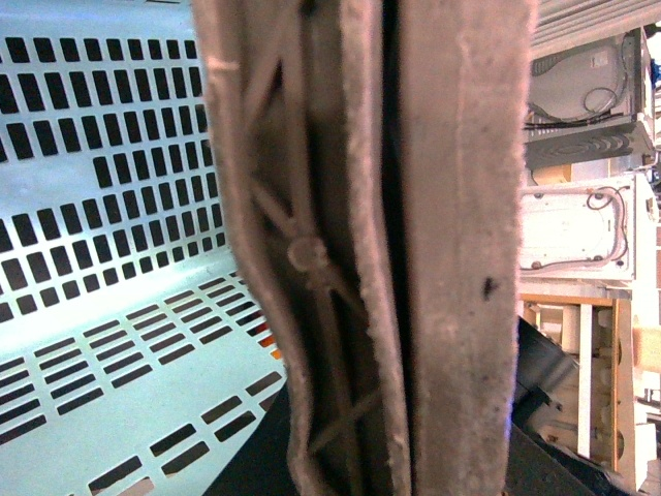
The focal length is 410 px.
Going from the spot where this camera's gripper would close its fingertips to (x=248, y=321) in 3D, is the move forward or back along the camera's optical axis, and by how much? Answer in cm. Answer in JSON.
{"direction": "forward", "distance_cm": 19.6}

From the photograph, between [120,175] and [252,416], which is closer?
[252,416]

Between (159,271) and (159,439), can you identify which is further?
(159,271)

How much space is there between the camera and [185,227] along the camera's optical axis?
0.336 metres

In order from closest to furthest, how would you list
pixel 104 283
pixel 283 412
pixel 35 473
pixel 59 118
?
pixel 283 412
pixel 35 473
pixel 59 118
pixel 104 283

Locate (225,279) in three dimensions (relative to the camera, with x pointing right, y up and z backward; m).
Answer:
(-0.087, -0.023, -0.345)

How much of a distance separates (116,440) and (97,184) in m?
0.166

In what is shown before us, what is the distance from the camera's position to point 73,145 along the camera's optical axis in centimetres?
26.4

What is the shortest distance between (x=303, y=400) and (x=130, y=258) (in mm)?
293

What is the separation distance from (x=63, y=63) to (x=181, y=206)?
0.120 metres

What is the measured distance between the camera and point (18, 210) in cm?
25.6

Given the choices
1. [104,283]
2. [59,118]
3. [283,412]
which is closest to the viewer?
[283,412]

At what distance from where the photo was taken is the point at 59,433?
0.224 metres

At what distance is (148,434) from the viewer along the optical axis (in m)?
0.224

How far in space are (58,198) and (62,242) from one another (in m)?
0.030

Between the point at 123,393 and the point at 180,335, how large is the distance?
53 millimetres

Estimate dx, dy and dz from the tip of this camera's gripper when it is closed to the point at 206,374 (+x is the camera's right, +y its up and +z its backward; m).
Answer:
(-0.087, -0.055, -0.156)

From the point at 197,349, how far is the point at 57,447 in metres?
0.090

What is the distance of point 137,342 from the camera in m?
0.284

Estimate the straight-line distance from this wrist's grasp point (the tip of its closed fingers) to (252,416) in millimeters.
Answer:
155

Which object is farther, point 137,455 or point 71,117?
point 71,117

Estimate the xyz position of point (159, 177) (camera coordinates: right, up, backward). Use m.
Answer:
(-0.128, 0.056, -0.307)

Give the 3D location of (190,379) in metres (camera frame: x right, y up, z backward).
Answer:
(-0.087, -0.079, -0.255)

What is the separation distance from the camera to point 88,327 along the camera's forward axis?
298 mm

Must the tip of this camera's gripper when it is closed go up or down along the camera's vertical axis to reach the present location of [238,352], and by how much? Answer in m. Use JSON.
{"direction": "down", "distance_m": 0.045}

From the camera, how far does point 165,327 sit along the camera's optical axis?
0.973ft

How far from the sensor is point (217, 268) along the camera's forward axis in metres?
0.357
